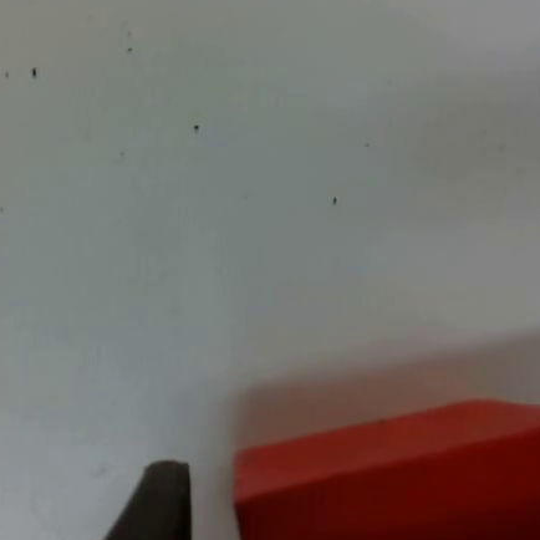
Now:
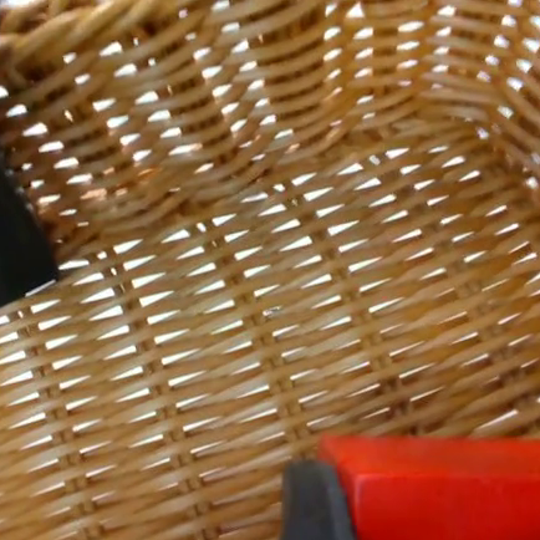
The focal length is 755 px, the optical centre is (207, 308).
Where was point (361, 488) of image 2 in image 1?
moved
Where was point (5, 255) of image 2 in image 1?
out of view
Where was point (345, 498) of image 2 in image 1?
on the gripper
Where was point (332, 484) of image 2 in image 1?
on the gripper
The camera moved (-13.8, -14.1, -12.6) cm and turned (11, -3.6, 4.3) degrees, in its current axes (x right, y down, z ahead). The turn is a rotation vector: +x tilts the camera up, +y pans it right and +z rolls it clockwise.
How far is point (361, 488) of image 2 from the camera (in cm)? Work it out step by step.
In image 1: it moved, so can't triangulate
Depth by eye: about 10.4 cm
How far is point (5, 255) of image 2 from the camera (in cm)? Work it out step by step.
In image 1: out of view, so can't triangulate
Depth by eye: about 16.8 cm
